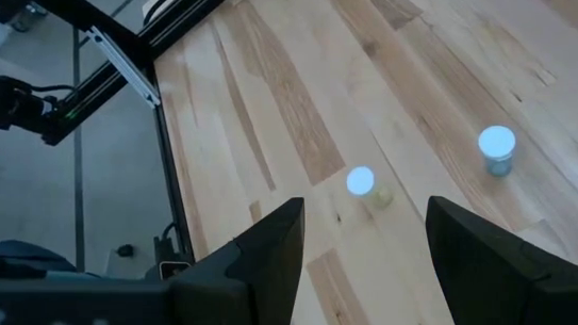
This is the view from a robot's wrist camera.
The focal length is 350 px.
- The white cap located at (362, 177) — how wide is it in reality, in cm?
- Something like 2.6 centimetres.
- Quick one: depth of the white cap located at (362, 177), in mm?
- About 309 millimetres from the camera.
